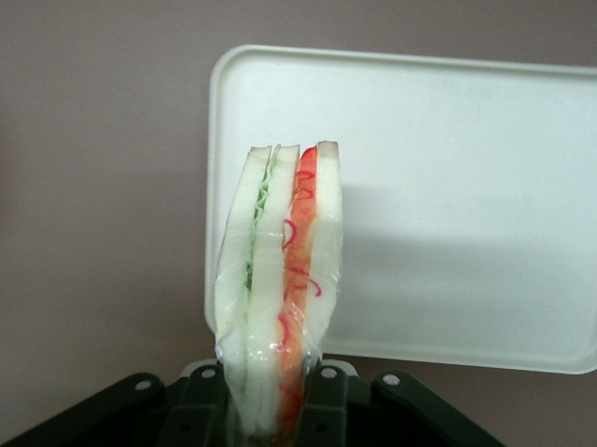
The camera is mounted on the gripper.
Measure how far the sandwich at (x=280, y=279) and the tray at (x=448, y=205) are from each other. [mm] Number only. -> 233
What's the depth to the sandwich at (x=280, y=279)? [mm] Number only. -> 140
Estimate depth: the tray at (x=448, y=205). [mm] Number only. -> 322
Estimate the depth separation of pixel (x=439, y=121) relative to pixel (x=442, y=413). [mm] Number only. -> 214
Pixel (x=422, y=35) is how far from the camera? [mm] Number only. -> 300
